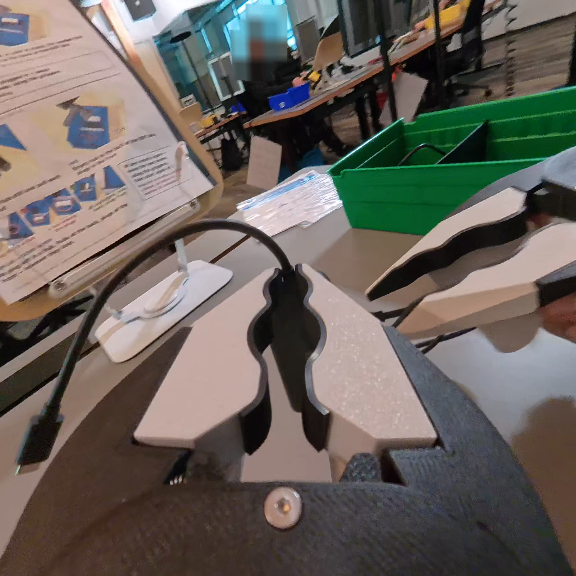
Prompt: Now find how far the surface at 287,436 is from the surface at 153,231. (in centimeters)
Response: About 30.2 centimeters, straight-line.

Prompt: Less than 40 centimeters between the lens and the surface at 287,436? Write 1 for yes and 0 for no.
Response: 1

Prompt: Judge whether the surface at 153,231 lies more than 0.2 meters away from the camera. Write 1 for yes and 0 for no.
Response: 1

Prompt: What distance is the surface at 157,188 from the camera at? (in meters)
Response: Roughly 0.419 meters.

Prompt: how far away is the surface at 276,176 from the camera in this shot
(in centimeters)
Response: 281.0 centimeters.

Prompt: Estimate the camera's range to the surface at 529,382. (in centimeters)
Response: 23.3 centimeters.

